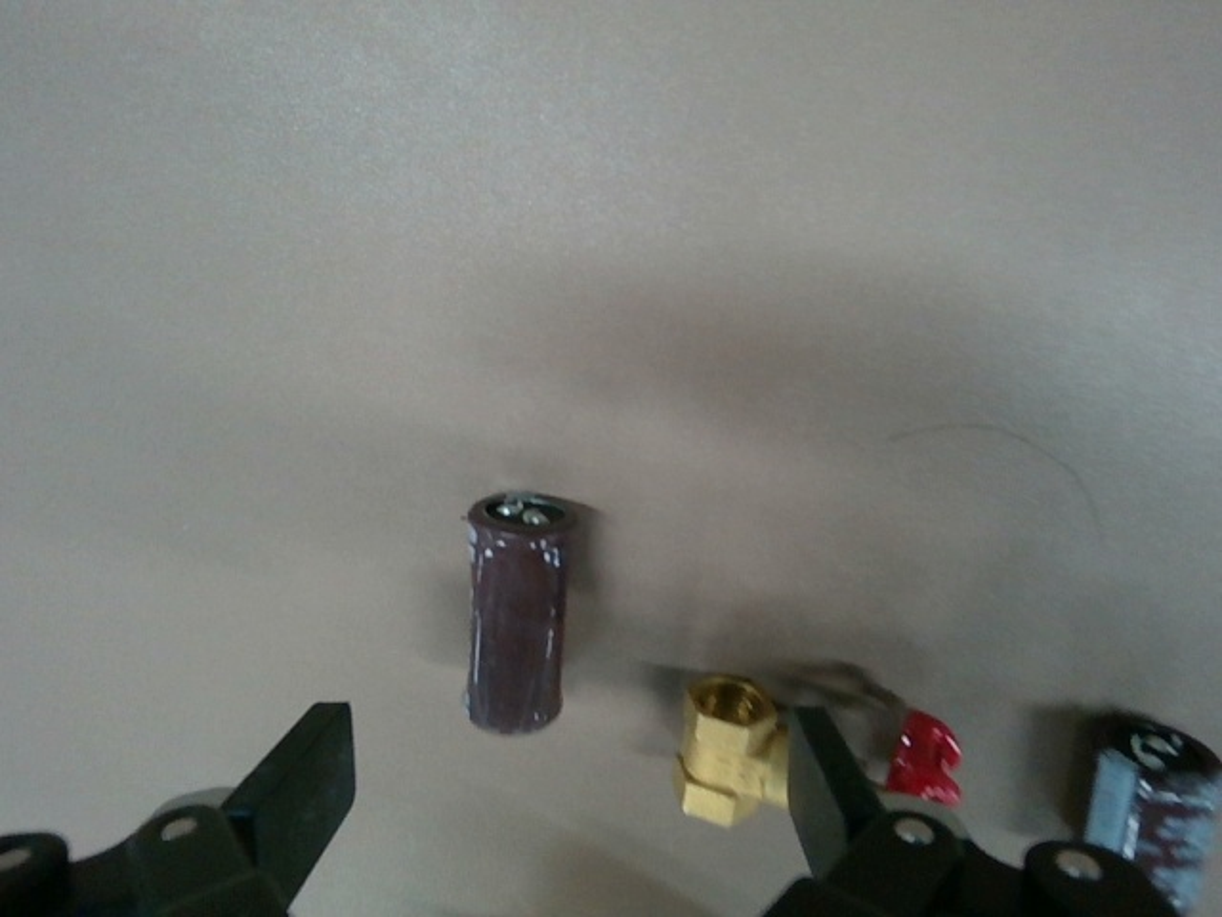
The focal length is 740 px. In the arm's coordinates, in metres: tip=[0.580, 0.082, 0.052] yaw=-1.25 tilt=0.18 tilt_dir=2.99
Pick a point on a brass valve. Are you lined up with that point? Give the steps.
Brass valve: pixel (732, 768)
Spot straight below the gripper: (599, 622)
Gap right in the image ≈ 0.039 m
Gap up in the image ≈ -0.033 m
Image right, in the arm's axes = (cos(yaw), sin(yaw)) = (cos(-1.25), sin(-1.25)) = (0.315, -0.949)
Image up, in the arm's axes = (-sin(yaw), cos(yaw)) = (0.949, 0.315)
Move = gap right · image right + gap up · image up = 0.039 · (0.315, -0.949) + (-0.033) · (0.949, 0.315) = (-0.019, -0.047) m
Goal = tip + move = (0.580, 0.082) + (-0.019, -0.047) = (0.561, 0.035) m
Distance to move = √((-0.019)² + (-0.047)²) = 0.051 m
Lined up (within 0.02 m)? 0.051 ≥ 0.02, so no
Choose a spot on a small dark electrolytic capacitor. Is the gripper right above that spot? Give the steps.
Small dark electrolytic capacitor: pixel (520, 530)
Spot straight below the gripper: (599, 622)
Gap right in the image ≈ -0.016 m
Gap up in the image ≈ 0.039 m
Image right, in the arm's axes = (cos(yaw), sin(yaw)) = (cos(-1.25), sin(-1.25)) = (0.315, -0.949)
Image up, in the arm's axes = (-sin(yaw), cos(yaw)) = (0.949, 0.315)
Move = gap right · image right + gap up · image up = -0.016 · (0.315, -0.949) + 0.039 · (0.949, 0.315) = (0.032, 0.027) m
Goal = tip + move = (0.580, 0.082) + (0.032, 0.027) = (0.612, 0.109) m
Distance to move = √(0.032² + 0.027²) = 0.042 m
Lined up (within 0.02 m)? 0.042 ≥ 0.02, so no
